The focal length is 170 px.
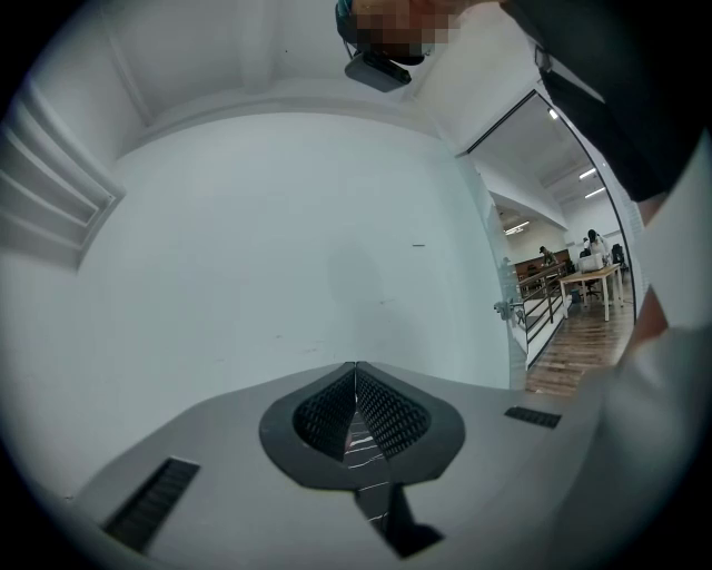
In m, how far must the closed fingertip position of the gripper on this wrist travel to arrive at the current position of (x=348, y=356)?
0.656

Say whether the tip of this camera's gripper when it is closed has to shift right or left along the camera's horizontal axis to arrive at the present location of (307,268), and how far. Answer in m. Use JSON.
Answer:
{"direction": "left", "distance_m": 0.215}

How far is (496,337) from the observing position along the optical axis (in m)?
1.044

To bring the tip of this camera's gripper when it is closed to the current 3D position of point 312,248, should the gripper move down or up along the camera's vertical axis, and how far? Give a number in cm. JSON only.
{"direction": "up", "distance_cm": 21.2}

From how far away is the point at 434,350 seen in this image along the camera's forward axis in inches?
33.27

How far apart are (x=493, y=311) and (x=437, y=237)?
2.414 ft

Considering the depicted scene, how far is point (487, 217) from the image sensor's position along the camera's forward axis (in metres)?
1.125

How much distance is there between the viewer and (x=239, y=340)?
582 millimetres

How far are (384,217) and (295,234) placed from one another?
0.467 metres

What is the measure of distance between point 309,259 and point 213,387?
70.2 cm

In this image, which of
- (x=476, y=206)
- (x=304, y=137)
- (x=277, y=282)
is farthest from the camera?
(x=476, y=206)

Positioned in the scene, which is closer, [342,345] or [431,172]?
[342,345]

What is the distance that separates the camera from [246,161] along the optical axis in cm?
66.2

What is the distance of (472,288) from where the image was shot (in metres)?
0.999

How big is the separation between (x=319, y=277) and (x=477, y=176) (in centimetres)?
160.2

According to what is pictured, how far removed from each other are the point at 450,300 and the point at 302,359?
0.860 metres

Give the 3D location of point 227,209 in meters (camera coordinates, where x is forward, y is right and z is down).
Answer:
(0.619, -0.584, -0.341)

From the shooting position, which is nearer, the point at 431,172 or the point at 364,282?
the point at 364,282

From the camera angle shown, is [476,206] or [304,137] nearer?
[304,137]

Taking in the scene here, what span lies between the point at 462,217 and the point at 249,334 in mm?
1469

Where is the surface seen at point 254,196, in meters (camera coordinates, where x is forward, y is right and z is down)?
(0.662, -0.474, -0.413)

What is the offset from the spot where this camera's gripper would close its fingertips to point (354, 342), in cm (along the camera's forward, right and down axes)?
(61.5, -1.4, 20.5)

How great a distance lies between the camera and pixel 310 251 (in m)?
0.718

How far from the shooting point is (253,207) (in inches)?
25.86

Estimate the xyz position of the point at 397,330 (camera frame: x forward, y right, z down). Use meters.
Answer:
(0.795, 0.207, 0.225)

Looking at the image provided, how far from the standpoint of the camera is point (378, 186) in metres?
0.871

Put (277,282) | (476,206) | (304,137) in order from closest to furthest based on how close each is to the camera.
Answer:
(277,282), (304,137), (476,206)
